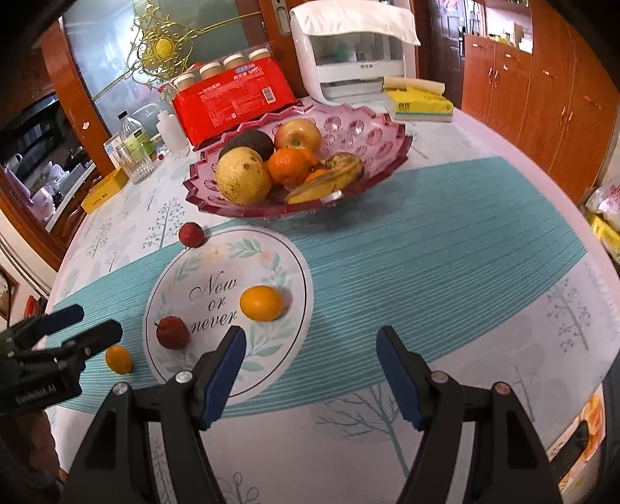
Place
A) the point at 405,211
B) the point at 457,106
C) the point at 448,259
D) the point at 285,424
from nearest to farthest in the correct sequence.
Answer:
the point at 285,424 < the point at 448,259 < the point at 405,211 < the point at 457,106

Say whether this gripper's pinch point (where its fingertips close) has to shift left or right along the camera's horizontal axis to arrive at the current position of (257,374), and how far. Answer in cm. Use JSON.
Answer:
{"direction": "left", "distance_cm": 4.5}

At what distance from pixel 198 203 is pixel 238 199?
4.4 cm

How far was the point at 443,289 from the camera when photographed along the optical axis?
0.615ft

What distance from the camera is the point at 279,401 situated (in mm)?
161

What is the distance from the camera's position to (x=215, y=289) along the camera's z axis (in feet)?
0.762

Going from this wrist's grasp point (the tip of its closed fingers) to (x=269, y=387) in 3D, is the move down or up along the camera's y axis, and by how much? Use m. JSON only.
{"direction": "down", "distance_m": 0.059}

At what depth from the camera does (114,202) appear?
45.9 cm

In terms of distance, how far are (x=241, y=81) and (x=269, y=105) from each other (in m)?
0.097

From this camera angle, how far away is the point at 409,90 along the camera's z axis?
35.1cm

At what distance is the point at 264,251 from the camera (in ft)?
0.820

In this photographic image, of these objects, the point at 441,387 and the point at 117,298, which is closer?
the point at 441,387

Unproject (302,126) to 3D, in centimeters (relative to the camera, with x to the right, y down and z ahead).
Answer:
(-1.2, -18.4, 27.3)

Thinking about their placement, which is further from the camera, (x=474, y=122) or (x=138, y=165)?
(x=138, y=165)

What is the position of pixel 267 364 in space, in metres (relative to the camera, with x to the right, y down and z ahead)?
(-0.035, 0.079, 0.180)

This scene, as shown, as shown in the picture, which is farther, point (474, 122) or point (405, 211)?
point (474, 122)

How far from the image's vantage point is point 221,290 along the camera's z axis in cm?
22.9

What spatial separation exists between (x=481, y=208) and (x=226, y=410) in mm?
346

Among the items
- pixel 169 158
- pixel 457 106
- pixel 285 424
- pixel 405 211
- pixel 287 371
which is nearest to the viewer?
pixel 285 424

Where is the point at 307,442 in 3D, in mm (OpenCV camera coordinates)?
(-3, 128, 139)

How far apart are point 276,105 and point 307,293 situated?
1.658ft

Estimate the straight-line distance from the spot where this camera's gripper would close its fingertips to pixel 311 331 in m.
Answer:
0.063

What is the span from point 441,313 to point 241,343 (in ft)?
0.521

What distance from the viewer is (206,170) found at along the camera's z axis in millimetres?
277

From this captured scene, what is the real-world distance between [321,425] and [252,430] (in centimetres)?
5.4

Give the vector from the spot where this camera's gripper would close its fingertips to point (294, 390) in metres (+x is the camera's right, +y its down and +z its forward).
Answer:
(-0.014, 0.059, 0.035)

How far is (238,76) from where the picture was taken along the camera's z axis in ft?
1.328
